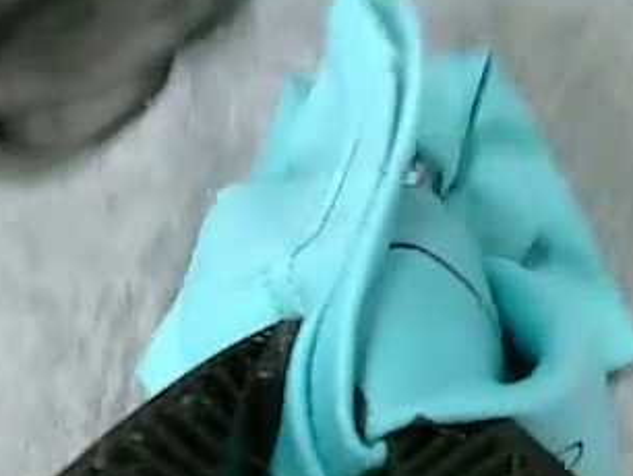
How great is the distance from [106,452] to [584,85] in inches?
9.79

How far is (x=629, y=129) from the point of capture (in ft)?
1.02

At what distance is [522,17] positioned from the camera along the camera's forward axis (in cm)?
31.7

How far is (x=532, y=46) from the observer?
0.32 meters

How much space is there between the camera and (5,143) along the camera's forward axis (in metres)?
0.32

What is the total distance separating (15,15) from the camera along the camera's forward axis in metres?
0.29

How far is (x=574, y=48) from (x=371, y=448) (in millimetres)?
235

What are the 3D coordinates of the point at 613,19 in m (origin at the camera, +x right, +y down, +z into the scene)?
(0.101, -0.074, 0.315)

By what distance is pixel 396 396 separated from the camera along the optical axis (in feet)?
0.38

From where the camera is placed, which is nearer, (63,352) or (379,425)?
(379,425)

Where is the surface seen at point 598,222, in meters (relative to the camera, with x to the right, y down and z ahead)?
(0.094, -0.005, 0.310)

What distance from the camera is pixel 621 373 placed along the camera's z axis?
0.31 m

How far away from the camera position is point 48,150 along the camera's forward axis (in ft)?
1.05

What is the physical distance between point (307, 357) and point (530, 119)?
0.701 feet

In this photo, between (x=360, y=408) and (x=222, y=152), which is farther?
(x=222, y=152)

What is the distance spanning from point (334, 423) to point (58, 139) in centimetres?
22.6

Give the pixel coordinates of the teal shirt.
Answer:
(425, 270)
